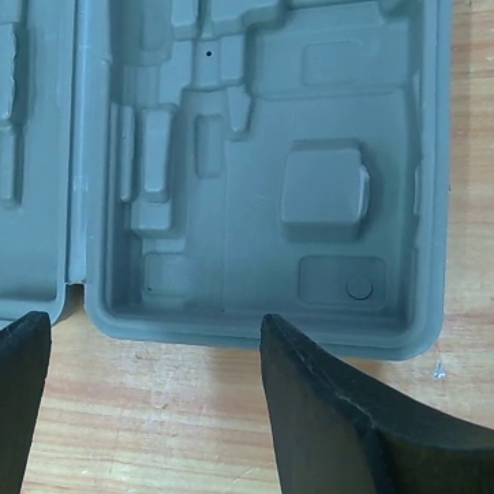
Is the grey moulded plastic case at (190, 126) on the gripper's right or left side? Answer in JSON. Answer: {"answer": "right"}
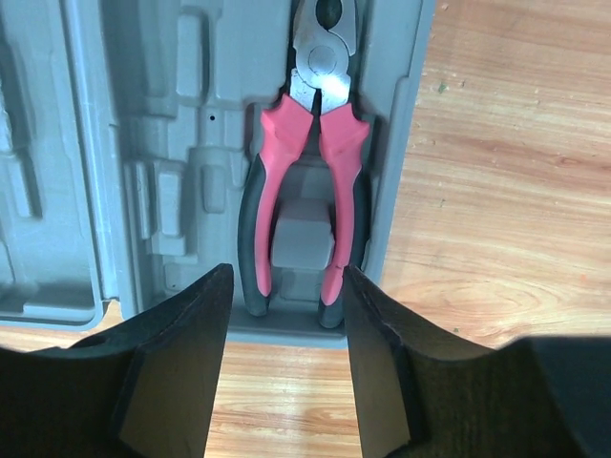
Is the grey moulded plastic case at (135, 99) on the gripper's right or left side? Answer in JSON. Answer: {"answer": "left"}
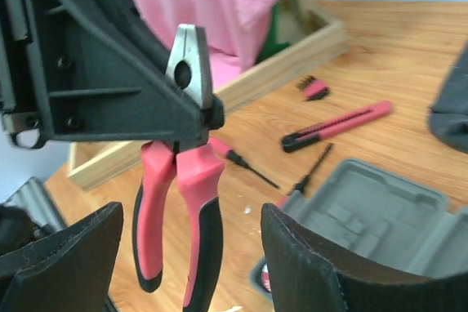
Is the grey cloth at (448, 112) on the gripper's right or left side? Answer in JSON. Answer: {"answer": "right"}
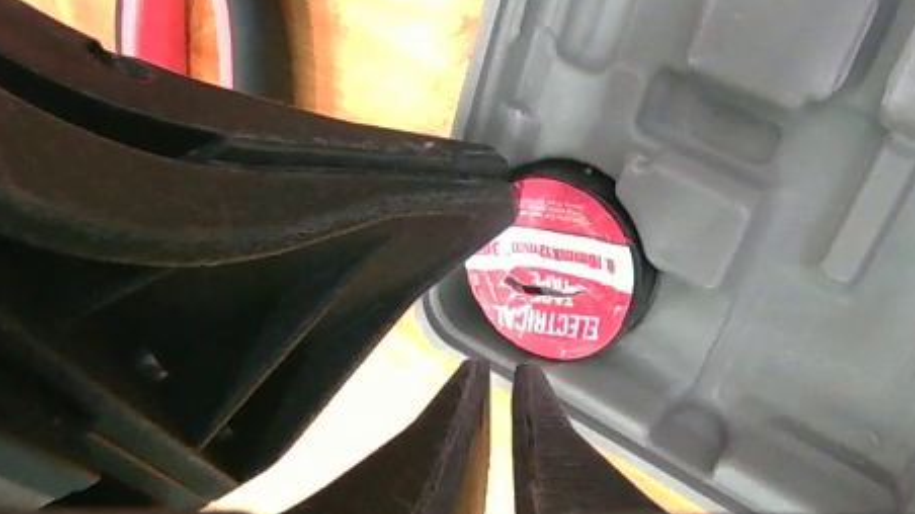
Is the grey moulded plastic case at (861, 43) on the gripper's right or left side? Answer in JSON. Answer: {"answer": "right"}
